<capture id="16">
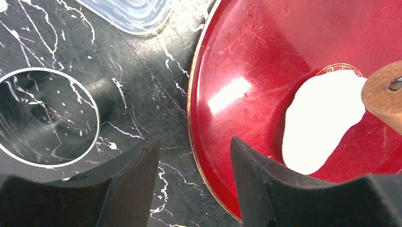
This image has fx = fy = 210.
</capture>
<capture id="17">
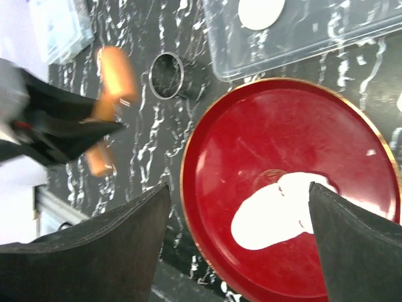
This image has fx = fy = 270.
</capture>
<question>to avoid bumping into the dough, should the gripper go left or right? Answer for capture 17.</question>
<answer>left</answer>
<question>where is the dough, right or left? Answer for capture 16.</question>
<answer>right</answer>
